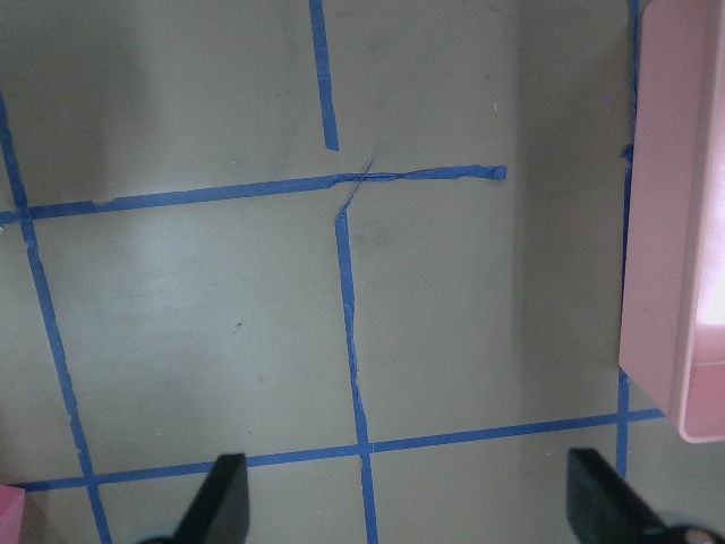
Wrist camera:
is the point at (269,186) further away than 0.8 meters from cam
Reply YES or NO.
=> NO.
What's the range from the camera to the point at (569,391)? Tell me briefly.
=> The point at (569,391) is at a depth of 0.468 meters.
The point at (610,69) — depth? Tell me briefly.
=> The camera is separated from the point at (610,69) by 0.405 meters.
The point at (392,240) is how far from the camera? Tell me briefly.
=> The estimated depth of the point at (392,240) from the camera is 0.427 meters.
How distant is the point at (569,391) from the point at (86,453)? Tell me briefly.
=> Measured point to point, the point at (86,453) and the point at (569,391) are 0.427 meters apart.
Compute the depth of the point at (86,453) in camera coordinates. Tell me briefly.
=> The z-distance from the camera to the point at (86,453) is 0.455 meters.
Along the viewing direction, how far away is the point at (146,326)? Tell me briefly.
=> The estimated depth of the point at (146,326) from the camera is 0.432 meters.
